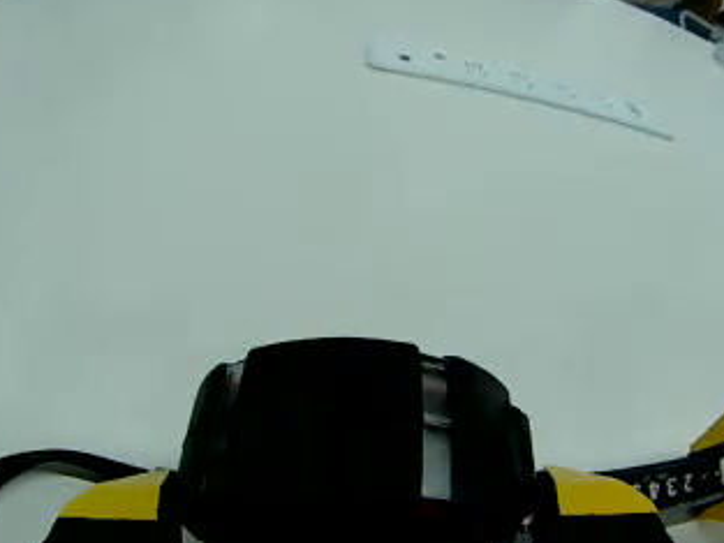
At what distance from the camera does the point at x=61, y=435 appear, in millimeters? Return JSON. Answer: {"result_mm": 148}
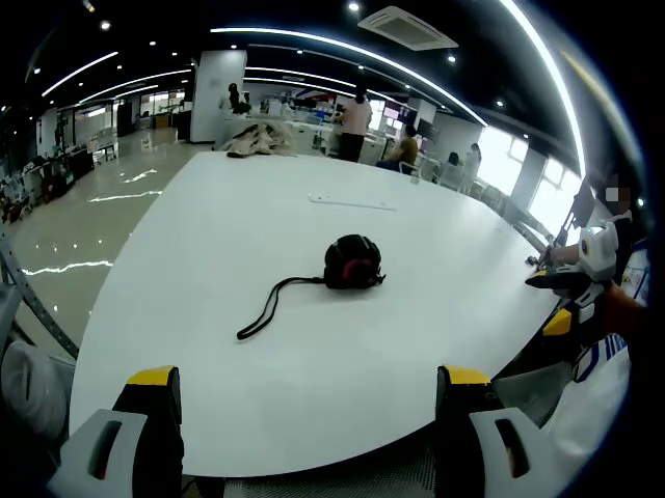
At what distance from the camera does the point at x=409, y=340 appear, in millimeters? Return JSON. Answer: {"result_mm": 304}
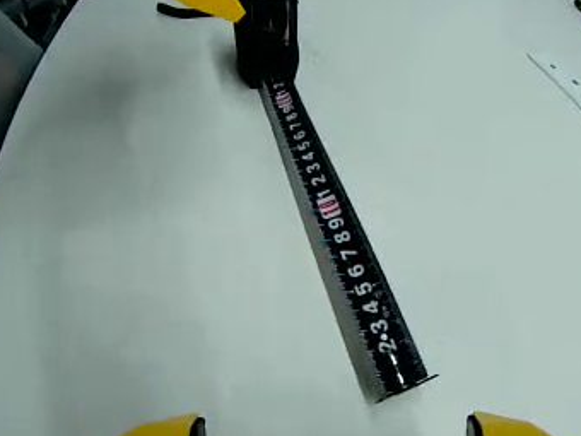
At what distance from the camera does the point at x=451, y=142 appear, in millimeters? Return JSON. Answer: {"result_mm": 240}
